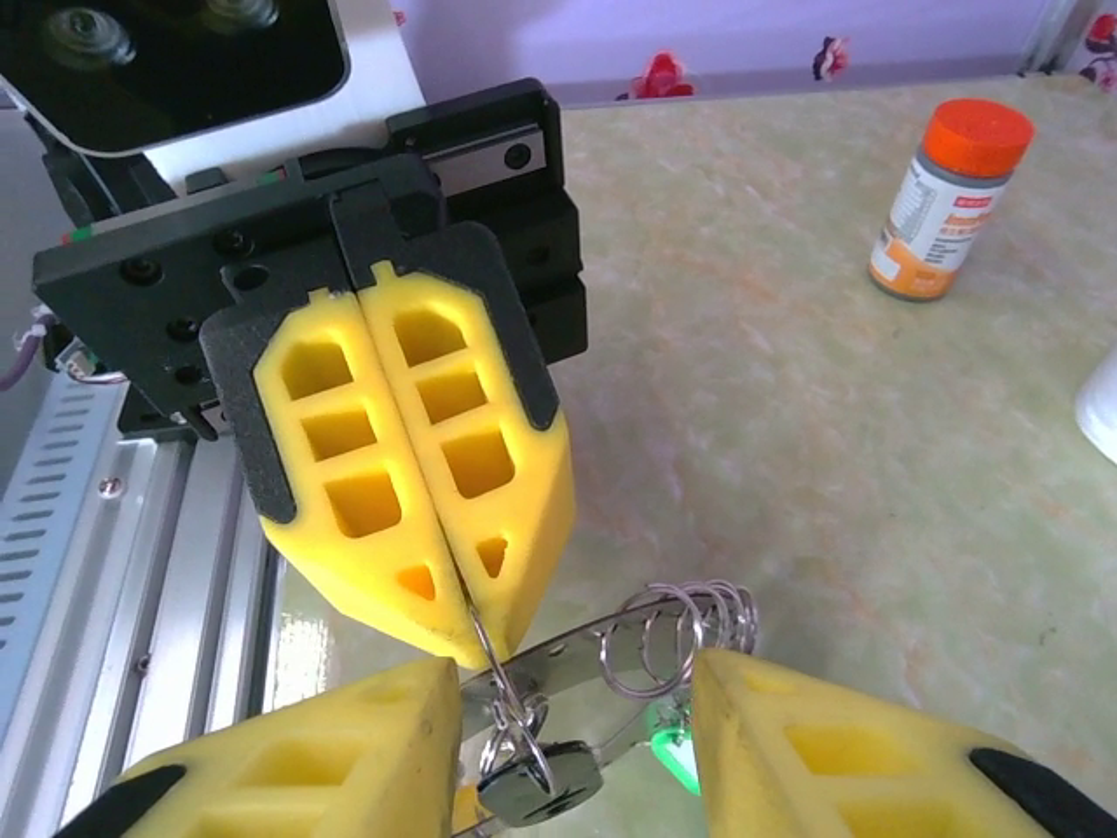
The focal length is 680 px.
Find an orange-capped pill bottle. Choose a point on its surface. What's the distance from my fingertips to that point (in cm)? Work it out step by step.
Where the fingertips would meet: pixel (576, 686), depth: about 9.3 cm
Orange-capped pill bottle: pixel (974, 140), depth: about 35.5 cm
Ahead = object depth - fingertip depth = 35.5 - 9.3 = 26.2 cm
Right of the fingertips: about 21.6 cm
Down from the fingertips: about -18.4 cm
Distance = sqrt(ahead^2 + right^2 + down^2) = sqrt(26.2^2 + 21.6^2 + (-18.4)^2) = 38.6 cm
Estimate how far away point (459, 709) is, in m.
0.092
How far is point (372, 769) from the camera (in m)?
0.064
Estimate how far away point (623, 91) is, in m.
0.682
